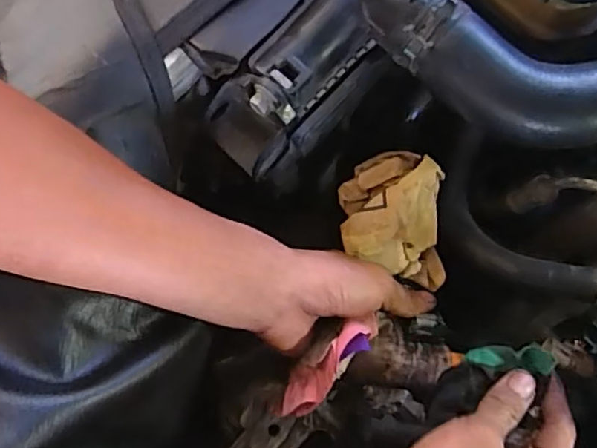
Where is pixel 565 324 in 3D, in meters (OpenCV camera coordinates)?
(0.224, 0.084, 0.484)

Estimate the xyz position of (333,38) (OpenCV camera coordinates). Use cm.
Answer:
(2.1, -11.3, 35.2)

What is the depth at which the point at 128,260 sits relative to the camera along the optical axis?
30.1 centimetres

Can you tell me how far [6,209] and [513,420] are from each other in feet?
1.035

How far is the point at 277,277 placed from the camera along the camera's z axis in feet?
1.151

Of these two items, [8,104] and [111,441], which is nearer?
[8,104]

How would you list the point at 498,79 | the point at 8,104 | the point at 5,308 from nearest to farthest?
1. the point at 8,104
2. the point at 5,308
3. the point at 498,79

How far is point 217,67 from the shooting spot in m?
0.363

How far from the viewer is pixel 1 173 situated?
0.260 metres

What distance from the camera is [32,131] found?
0.880 ft

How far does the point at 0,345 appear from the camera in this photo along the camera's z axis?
30.0 cm

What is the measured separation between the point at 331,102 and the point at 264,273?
0.121 m

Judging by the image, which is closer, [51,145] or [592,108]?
[51,145]

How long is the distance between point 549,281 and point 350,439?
21.5cm

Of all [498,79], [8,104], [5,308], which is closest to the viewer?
[8,104]

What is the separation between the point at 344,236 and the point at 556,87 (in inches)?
6.50

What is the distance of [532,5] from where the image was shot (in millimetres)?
366

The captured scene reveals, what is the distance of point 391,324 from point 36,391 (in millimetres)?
243

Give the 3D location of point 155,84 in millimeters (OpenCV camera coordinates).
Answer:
(-86, -85, 352)

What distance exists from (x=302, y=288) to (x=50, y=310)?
5.67 inches

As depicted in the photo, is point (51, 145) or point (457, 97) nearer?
point (51, 145)

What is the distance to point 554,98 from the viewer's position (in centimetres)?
33.8

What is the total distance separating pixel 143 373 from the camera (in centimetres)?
33.3
